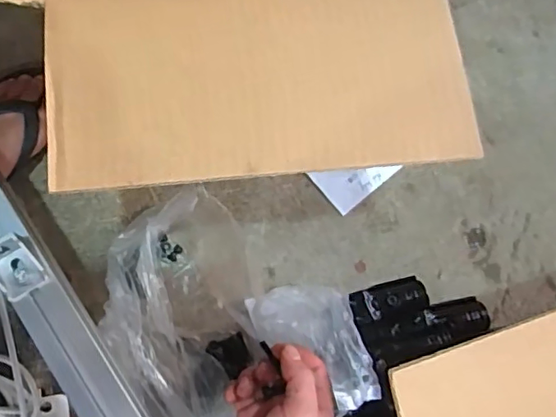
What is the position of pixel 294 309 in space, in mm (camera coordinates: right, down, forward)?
(12, 86, 473)

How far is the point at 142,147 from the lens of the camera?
0.318 metres

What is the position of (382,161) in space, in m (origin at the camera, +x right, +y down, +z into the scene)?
(0.061, -0.028, 0.340)

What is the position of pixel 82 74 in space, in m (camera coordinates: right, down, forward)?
(-0.122, -0.084, 0.328)

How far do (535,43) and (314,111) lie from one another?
470 mm

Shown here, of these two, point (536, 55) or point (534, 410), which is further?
point (536, 55)

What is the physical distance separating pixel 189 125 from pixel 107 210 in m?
0.305

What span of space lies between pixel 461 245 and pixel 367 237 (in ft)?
0.339

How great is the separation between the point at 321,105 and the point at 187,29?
0.320ft

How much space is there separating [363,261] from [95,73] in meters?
0.381

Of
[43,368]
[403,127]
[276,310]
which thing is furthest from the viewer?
[43,368]

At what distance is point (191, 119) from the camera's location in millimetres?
327

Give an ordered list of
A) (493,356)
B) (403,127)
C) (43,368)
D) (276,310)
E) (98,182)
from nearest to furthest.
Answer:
(98,182), (403,127), (493,356), (276,310), (43,368)

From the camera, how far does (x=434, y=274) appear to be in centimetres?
61.7

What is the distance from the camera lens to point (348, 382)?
416 mm

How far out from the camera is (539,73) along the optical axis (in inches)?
27.05

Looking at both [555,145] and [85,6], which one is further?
[555,145]

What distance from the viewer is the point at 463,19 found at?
71.5 cm

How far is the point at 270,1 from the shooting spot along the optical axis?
1.195 ft

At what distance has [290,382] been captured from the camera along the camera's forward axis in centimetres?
40.8

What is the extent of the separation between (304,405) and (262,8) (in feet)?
0.907

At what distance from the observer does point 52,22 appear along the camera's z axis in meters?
0.334

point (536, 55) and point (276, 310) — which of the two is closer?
point (276, 310)
